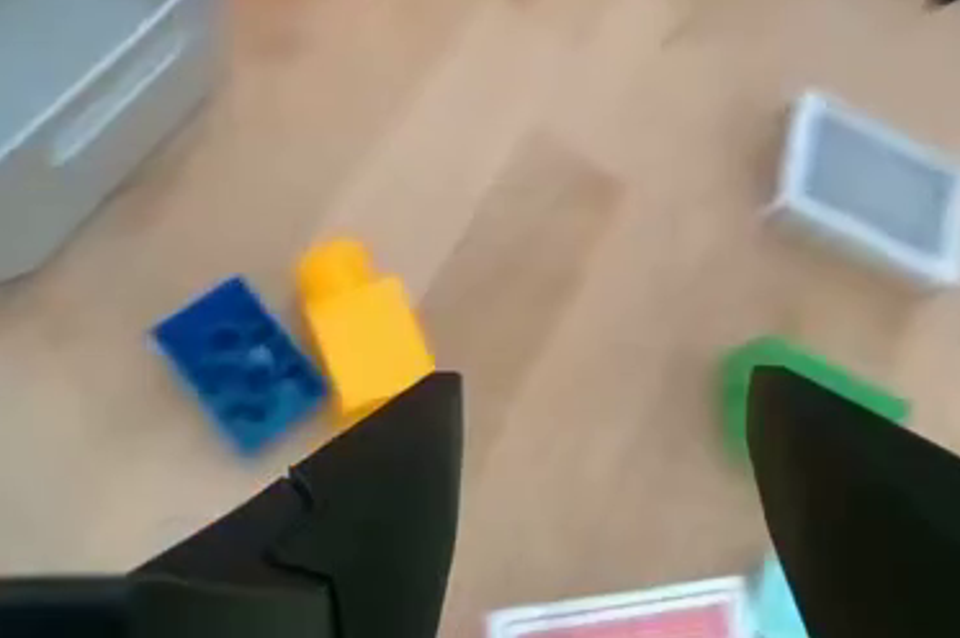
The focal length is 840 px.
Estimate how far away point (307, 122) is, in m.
0.319
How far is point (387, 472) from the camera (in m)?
0.075
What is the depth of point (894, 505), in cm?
7.0
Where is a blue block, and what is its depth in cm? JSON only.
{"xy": [245, 369], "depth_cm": 25.6}
